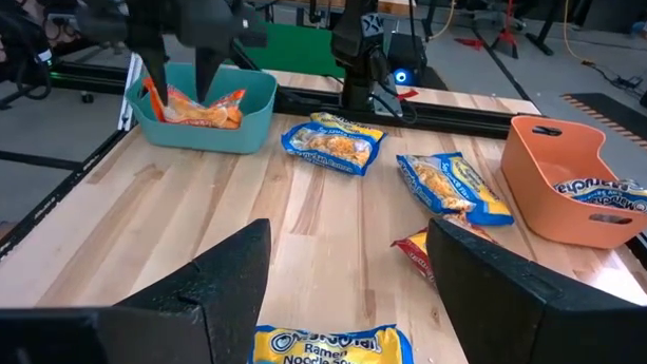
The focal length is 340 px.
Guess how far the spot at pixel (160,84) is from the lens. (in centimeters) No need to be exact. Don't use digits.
thirty-eight centimetres
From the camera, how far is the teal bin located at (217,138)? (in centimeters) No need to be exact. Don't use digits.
fifty centimetres
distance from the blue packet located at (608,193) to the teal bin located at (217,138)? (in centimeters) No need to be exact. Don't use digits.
fifty centimetres
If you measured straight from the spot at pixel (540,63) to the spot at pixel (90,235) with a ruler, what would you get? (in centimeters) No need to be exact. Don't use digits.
four hundred twenty-eight centimetres
